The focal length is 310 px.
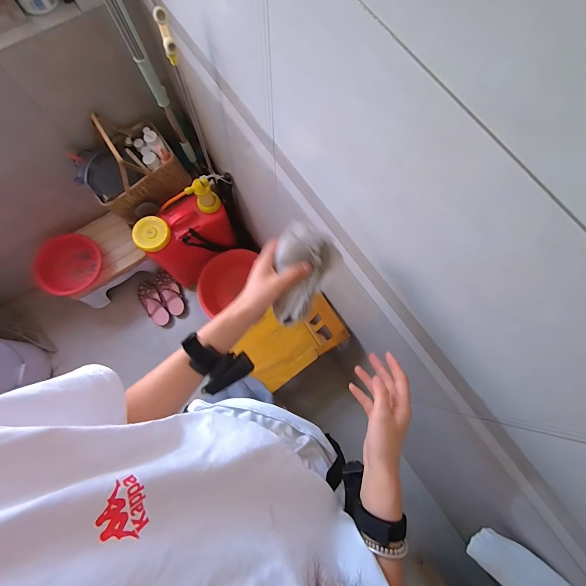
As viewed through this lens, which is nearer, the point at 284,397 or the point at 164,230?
the point at 164,230

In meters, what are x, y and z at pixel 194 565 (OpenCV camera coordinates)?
(-0.067, 0.186, 0.211)

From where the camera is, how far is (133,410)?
36.2 cm

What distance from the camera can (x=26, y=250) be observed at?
1.32 m

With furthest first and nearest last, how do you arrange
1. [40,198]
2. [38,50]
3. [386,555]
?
[40,198]
[38,50]
[386,555]

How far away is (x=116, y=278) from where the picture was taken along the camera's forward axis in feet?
4.34

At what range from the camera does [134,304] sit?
1430mm

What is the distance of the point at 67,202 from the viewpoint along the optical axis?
1271 millimetres

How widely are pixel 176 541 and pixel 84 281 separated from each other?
1.30 metres

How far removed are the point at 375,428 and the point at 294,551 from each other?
151 millimetres

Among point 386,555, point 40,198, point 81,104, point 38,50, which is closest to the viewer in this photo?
point 386,555

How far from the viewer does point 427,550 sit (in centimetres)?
118.3

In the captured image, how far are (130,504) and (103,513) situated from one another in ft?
0.06

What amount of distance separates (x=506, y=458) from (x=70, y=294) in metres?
1.47

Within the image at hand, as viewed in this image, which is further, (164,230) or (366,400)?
(164,230)

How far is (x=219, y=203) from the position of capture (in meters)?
1.14

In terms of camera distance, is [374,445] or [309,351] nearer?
[374,445]

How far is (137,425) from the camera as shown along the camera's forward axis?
0.835ft

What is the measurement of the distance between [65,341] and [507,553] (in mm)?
1706

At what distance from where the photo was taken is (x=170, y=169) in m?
1.08

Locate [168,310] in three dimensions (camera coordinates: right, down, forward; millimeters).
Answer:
(-580, 81, 1439)

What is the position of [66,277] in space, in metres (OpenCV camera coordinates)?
(-0.903, -0.060, 1.227)

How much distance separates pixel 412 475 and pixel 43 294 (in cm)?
181.0
